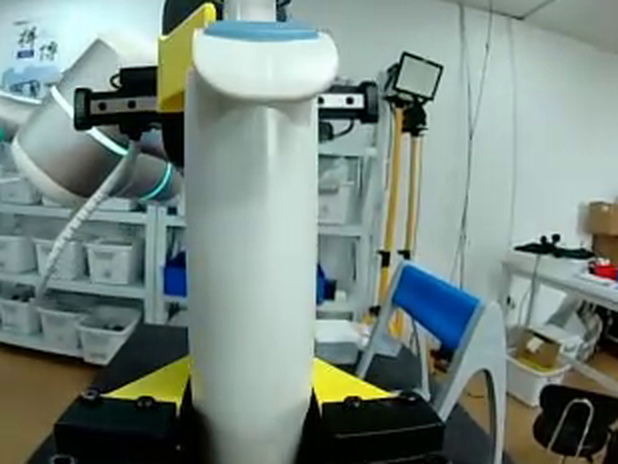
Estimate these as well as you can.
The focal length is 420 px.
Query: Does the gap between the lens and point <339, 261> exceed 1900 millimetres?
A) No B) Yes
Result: B
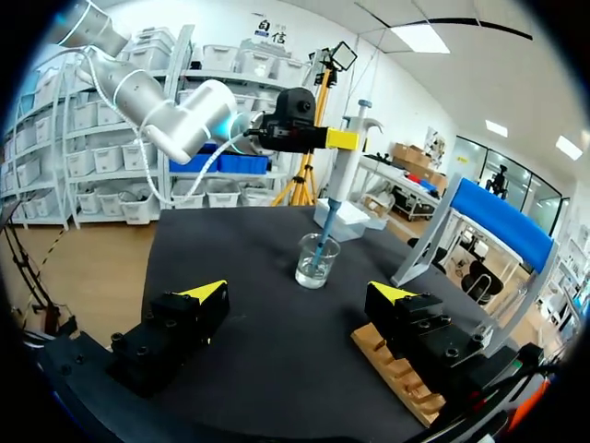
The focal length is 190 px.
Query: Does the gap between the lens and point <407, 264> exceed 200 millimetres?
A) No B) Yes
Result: B
